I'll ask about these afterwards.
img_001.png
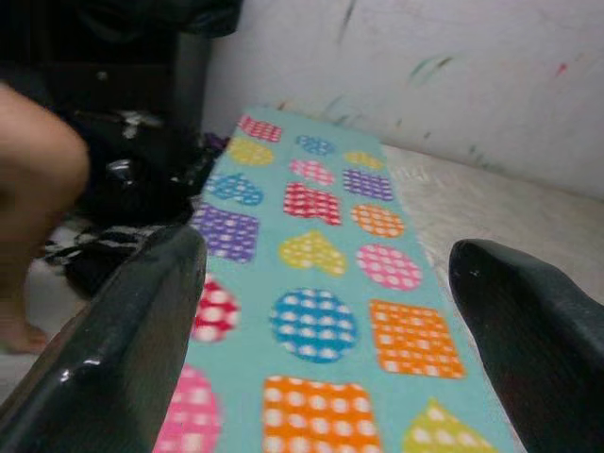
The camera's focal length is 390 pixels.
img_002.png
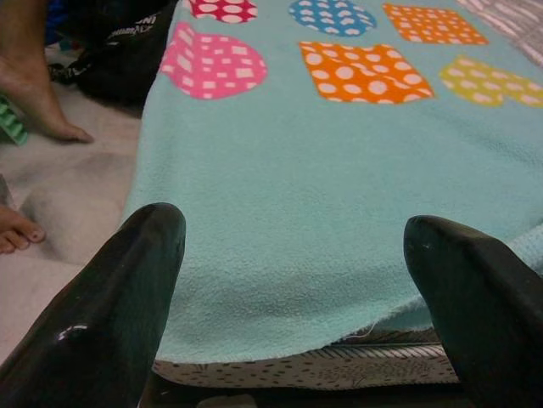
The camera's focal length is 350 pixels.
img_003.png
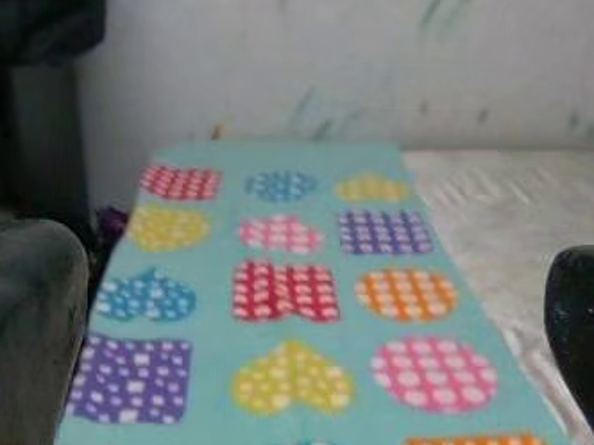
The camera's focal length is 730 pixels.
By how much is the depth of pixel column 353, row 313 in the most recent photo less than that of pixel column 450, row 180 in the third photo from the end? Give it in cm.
34.9 cm
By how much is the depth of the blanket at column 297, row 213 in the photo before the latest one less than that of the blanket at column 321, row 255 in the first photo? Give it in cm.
45.5 cm
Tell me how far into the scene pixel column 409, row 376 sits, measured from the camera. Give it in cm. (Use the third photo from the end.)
51.8 cm
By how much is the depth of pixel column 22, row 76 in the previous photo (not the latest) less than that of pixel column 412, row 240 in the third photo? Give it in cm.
26.6 cm
